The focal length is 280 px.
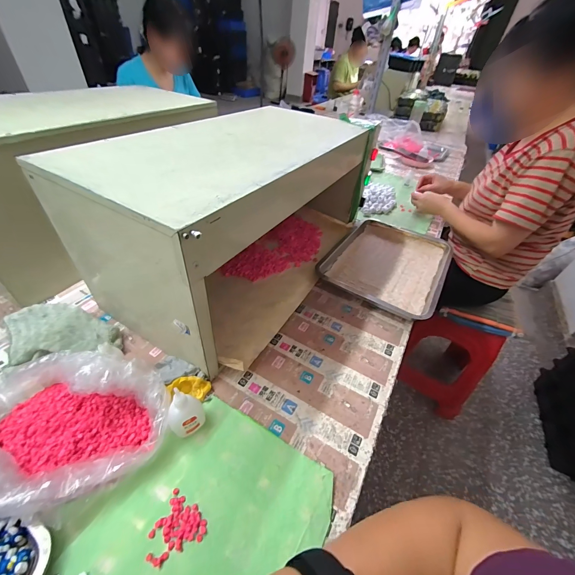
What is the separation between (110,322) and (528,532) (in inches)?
54.19

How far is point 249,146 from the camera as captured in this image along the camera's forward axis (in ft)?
1.571

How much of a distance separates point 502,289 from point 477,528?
83.0cm

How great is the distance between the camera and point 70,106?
1.766 feet

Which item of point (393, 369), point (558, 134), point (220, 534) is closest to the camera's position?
point (220, 534)

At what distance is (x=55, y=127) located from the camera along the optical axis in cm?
47.9

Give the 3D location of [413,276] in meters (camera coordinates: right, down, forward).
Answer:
(0.316, -0.027, 0.689)

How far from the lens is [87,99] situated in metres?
0.582

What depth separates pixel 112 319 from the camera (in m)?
0.549

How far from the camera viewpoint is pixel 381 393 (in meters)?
0.452

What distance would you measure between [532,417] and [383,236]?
108.6 centimetres

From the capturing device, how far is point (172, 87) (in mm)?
1283

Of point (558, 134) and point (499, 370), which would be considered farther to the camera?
point (499, 370)

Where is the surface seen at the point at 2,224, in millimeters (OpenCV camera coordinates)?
(-484, -108, 467)

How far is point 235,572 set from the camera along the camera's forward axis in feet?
0.955

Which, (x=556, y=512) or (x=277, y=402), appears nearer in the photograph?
(x=277, y=402)

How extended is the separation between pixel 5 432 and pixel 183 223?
1.306 feet

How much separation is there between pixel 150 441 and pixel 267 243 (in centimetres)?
52.3

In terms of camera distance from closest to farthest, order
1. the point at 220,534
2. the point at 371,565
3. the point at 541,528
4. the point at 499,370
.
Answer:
the point at 371,565 → the point at 220,534 → the point at 541,528 → the point at 499,370

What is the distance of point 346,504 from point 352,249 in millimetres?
555

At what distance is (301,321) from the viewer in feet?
1.832

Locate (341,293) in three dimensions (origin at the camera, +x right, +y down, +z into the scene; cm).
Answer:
(12.4, 1.4, 63.1)

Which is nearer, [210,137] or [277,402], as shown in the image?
[277,402]
